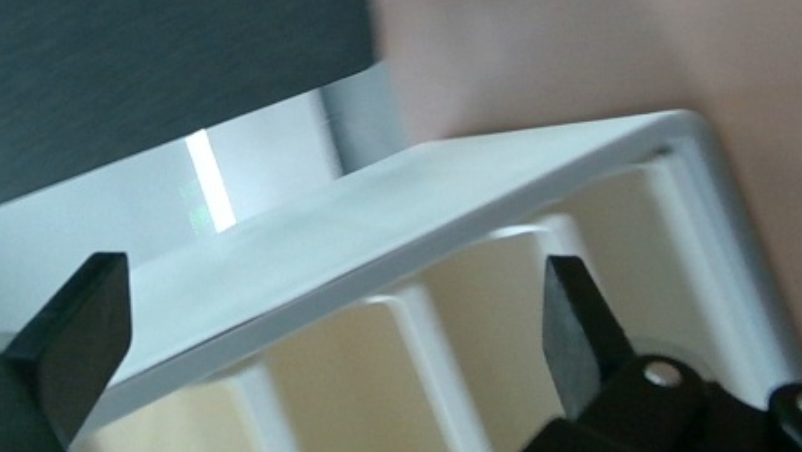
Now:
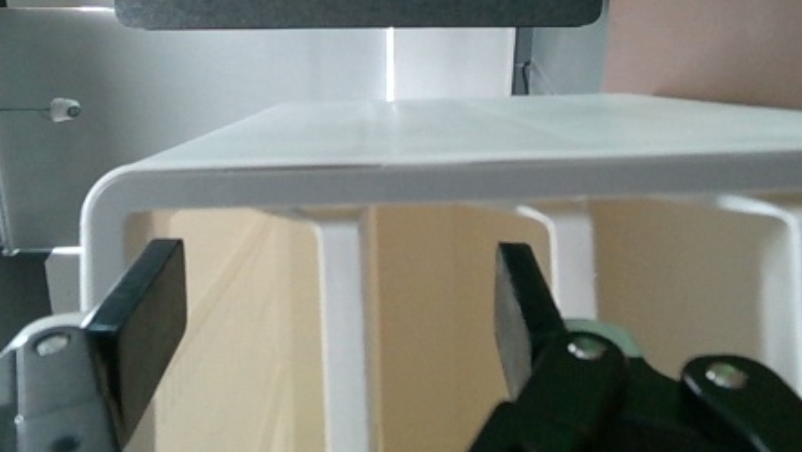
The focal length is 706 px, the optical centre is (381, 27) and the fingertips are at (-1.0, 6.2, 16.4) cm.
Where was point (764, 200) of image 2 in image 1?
[523, 223]
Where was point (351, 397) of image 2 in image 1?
out of view
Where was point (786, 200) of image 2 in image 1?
[536, 216]
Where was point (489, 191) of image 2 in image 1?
[346, 297]
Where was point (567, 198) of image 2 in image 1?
[403, 277]
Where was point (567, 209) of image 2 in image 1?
[406, 284]
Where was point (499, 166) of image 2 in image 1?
[346, 276]
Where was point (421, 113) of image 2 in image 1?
[266, 235]
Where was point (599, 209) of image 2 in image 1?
[428, 273]
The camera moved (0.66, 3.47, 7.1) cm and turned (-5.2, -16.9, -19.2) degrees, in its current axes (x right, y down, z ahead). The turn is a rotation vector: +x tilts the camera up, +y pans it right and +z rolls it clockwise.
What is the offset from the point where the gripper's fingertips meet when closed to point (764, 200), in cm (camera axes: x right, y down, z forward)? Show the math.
Match in image 1: (523, 223)
Lens distortion: small
With the camera's turn undone = (523, 223) rotated by (5.2, 16.9, 19.2) degrees = (679, 245)
Disparity in x = 679 − 764 = -85 px
Pixels from centre = 679 − 381 = 298 px
Depth = (focal length × move right − pixels from centre × move ahead) / disparity = (706 × 0.66 − 298 × 7.1) / (-85) = (465.96 − 2115.8) / (-85) = -1649.84 / (-85) = 19.4 cm
Right of the camera ≈ 10.7 cm
Down from the camera ≈ 4.8 cm
Offset = (right, down, depth) − fingertips = (10.7, 4.8, 19.4) − (-1.0, 6.2, 16.4) = (11.7, -1.4, 3.0) cm
If I closed now, would that point be between the fingertips? no
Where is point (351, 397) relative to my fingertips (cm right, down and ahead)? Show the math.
Match in image 1: out of view, so can't triangulate
Depth ≈ 19.4 cm
Right of the camera = (x − centre x) × depth / focal length = (351 − 381) × 19.4 / 706 = -0.8 cm
Down from the camera = (y − centre y) × depth / focal length = (397 − 27) × 19.4 / 706 = 10.2 cm
Offset = (right, down, depth) − fingertips = (-0.8, 10.2, 19.4) − (-1.0, 6.2, 16.4) = (0.2, 4.0, 3.0) cm
If I closed now, would that point be between the fingertips? no
